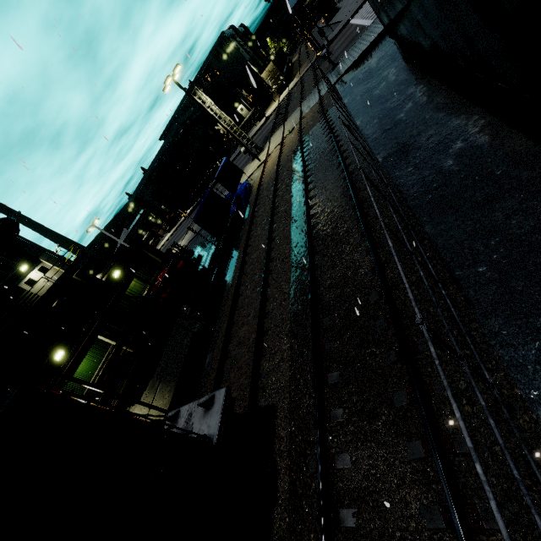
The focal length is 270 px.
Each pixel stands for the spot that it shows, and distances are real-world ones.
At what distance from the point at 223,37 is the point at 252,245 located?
2792 inches

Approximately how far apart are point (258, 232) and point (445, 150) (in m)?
9.48

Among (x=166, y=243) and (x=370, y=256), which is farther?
(x=166, y=243)

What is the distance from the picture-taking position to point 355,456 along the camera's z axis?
4.74m

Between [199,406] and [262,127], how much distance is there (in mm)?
44034

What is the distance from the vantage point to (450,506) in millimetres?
3348

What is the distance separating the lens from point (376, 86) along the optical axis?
14.9 meters

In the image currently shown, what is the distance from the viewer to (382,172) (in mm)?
9211

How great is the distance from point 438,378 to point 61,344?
1857 cm

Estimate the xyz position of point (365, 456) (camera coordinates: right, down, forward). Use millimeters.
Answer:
(1620, 3176, 4609)

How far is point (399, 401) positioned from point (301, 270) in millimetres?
5501

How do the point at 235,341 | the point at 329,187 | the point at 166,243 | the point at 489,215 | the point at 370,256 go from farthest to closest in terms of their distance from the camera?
1. the point at 166,243
2. the point at 329,187
3. the point at 235,341
4. the point at 370,256
5. the point at 489,215

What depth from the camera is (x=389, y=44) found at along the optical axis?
17438 millimetres

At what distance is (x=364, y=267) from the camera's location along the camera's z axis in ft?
23.4

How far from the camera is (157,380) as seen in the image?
49.0ft

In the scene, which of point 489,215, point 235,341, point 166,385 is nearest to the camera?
point 489,215

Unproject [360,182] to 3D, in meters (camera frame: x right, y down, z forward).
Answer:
(3.23, -3.17, 9.72)

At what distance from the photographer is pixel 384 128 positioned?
10945 millimetres

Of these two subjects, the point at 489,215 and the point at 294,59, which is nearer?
the point at 489,215

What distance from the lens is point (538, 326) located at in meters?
3.98

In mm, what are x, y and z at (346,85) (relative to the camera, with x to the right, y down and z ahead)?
(5200, -12696, 18594)

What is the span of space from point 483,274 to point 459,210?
1997mm

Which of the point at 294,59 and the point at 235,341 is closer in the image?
the point at 235,341
